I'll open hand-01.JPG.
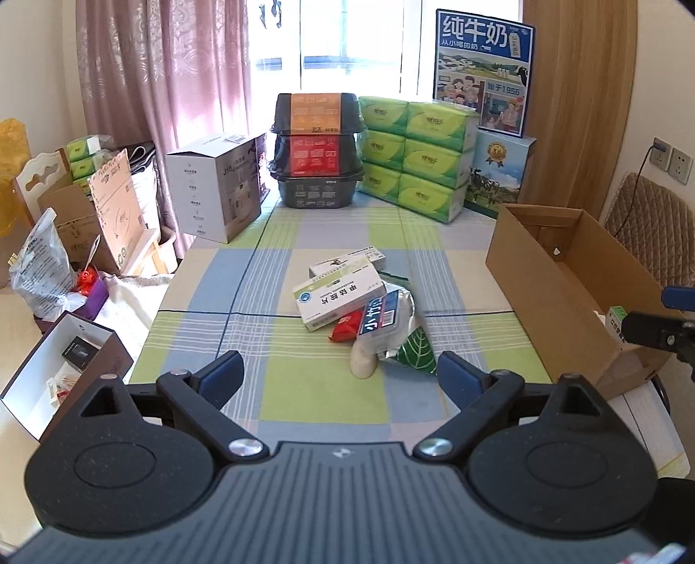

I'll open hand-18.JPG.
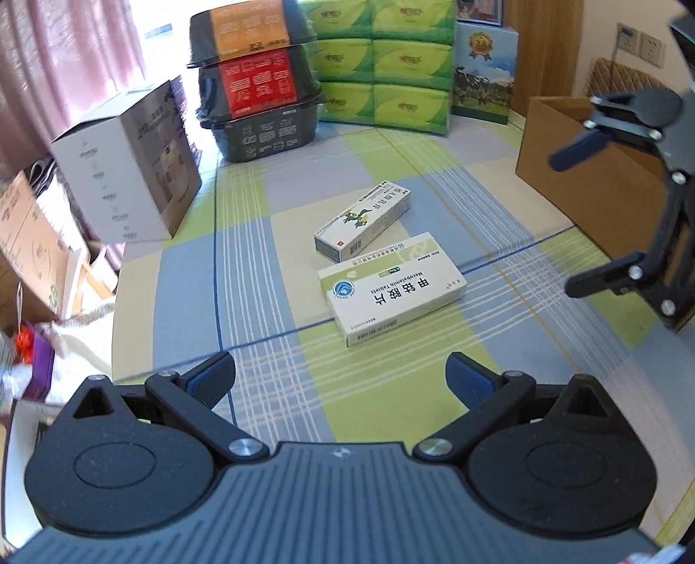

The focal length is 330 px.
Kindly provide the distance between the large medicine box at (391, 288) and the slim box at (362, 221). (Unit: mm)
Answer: ~88 mm
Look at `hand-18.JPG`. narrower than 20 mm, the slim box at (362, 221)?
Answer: nope
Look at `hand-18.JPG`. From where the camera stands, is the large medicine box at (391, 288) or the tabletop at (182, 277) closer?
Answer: the large medicine box
